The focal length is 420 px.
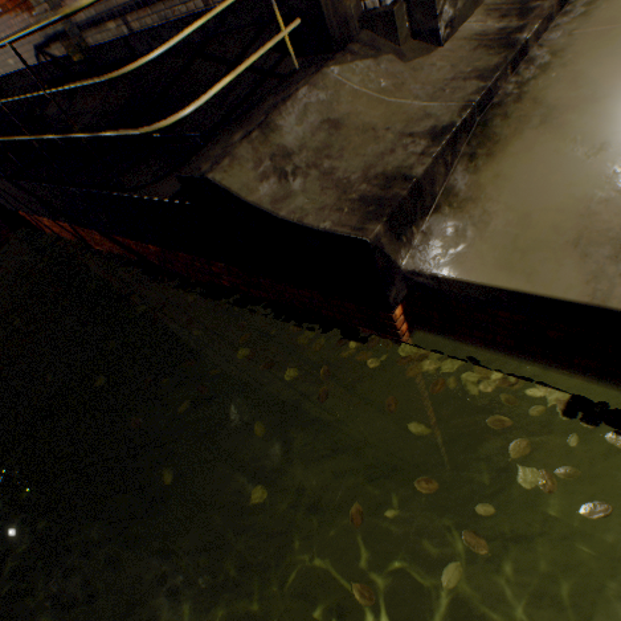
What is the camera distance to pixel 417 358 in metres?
3.19

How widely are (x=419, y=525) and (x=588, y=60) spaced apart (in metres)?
5.31

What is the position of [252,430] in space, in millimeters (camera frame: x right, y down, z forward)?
(-1069, 2262, 7722)

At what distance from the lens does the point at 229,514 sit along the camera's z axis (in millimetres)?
7138

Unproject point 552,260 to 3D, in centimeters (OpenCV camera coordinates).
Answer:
(137, -28, 238)

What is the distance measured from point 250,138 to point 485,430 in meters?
3.39

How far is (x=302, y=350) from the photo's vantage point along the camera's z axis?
4873mm

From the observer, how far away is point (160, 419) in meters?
9.25

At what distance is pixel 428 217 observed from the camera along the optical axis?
2.99m

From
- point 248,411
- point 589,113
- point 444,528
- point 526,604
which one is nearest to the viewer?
point 589,113

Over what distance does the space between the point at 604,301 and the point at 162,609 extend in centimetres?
793

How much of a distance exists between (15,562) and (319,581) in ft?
21.4

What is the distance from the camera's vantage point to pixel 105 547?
7.98 metres

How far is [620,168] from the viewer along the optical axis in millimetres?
2448

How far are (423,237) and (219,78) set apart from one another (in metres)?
3.32

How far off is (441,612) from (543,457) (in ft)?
9.05

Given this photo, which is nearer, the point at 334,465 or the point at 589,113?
the point at 589,113

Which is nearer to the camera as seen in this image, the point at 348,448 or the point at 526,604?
the point at 526,604

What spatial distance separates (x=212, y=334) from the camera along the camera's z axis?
267 inches

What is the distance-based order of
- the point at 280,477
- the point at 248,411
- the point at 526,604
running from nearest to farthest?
the point at 526,604, the point at 280,477, the point at 248,411

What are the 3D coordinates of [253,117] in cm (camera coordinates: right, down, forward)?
(-44, -151, 357)

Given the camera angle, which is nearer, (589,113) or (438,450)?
(589,113)

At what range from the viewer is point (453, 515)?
207 inches
